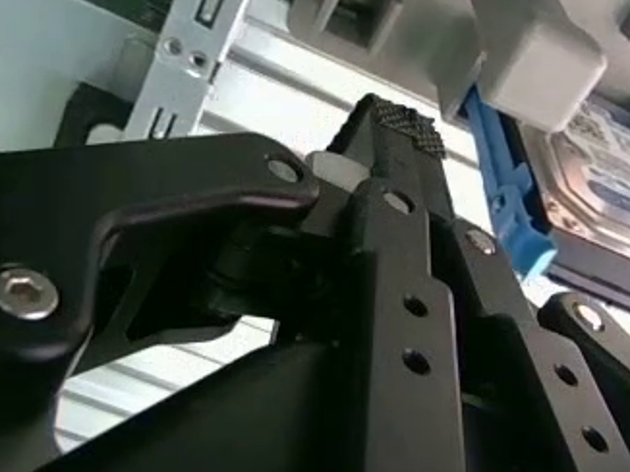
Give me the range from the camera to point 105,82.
Depth: 215 millimeters.
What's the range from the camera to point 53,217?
Approximately 83 millimeters.
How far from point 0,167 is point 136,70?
It comes to 131 millimeters.
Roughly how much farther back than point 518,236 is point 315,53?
Point 315,53 is farther by 133 millimeters.
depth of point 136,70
It's 211 millimeters away.
